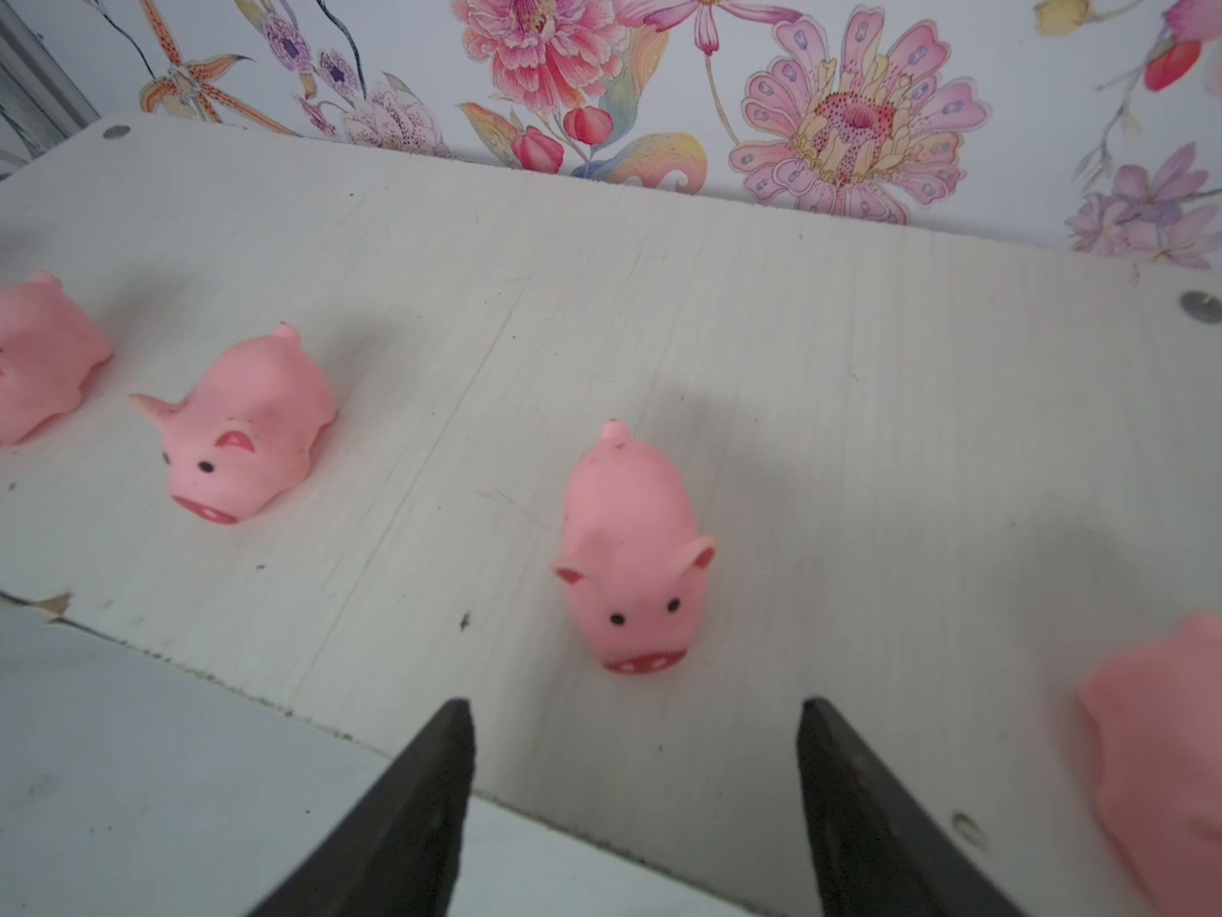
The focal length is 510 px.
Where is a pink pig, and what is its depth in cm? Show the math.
Position in the image: (240, 431)
Edge pixels: (212, 363), (276, 495)
Span in pixels = √((276 - 212)² + (495 - 363)²) = 147 px
True span ≈ 3.6 cm
Distance from the camera = focal length × true span / span in pixels = 510 × 3.6 / 147 = 12.5 cm
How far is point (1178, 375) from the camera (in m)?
0.15
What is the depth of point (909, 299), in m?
0.17
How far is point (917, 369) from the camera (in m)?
0.16
